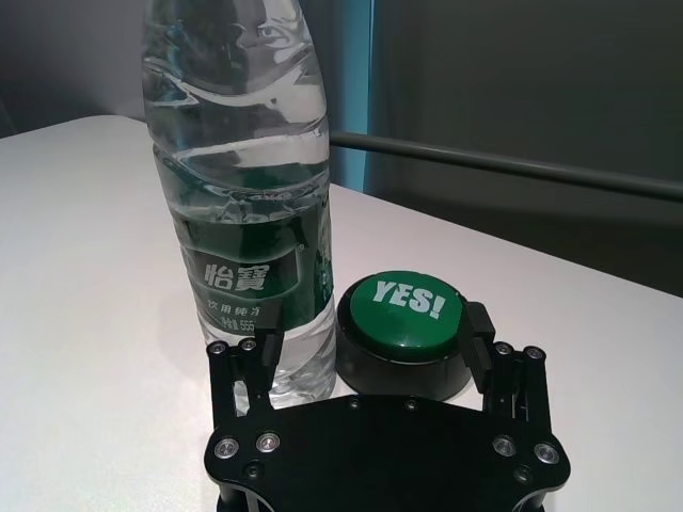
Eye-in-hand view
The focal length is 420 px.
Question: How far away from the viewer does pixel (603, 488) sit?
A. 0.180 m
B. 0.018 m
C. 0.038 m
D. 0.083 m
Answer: A

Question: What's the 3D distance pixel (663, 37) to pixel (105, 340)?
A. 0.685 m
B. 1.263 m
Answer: A

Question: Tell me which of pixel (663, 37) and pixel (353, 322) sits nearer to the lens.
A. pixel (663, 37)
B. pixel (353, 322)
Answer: B

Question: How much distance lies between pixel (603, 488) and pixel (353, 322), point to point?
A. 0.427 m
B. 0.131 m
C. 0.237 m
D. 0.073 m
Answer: B

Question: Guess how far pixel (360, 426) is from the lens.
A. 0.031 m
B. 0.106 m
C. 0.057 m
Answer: B

